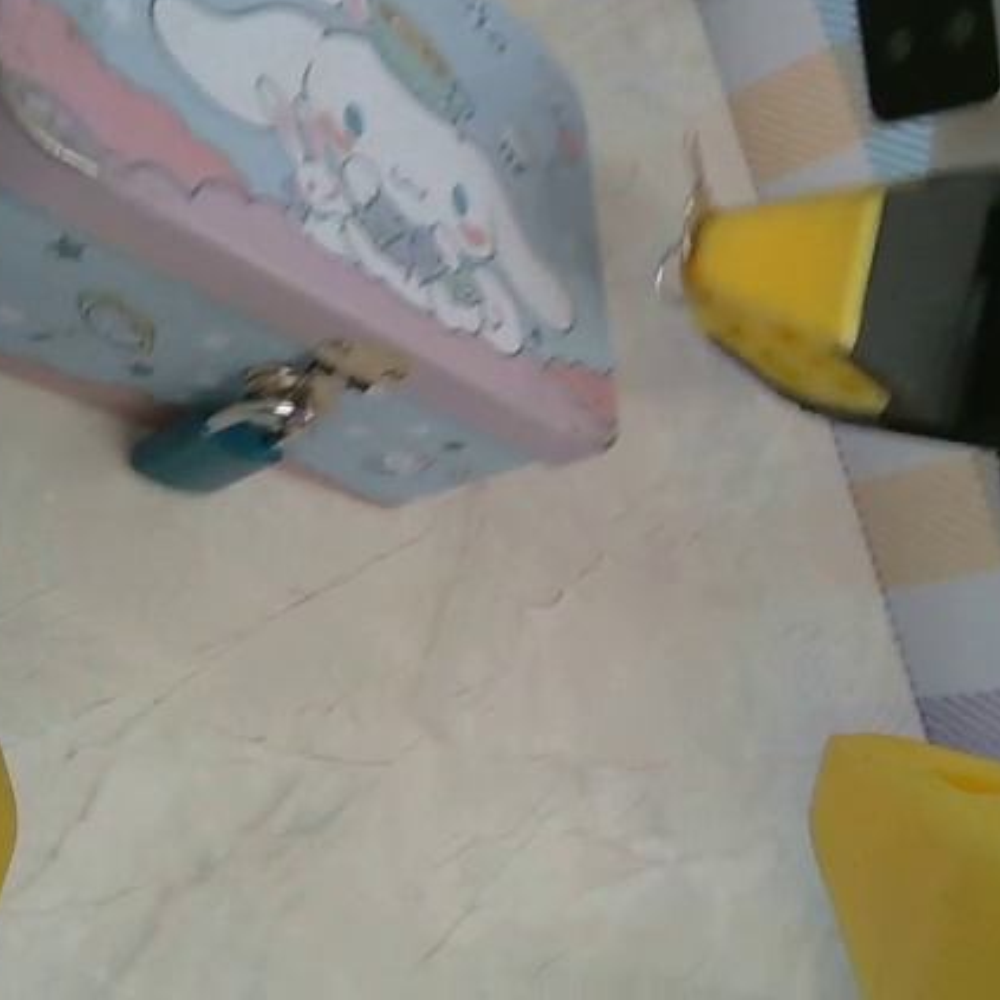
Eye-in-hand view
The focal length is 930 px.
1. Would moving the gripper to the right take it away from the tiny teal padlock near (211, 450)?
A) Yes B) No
A
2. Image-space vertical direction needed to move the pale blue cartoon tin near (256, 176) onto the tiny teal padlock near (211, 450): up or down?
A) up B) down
B
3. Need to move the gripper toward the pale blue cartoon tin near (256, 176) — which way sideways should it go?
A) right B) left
B
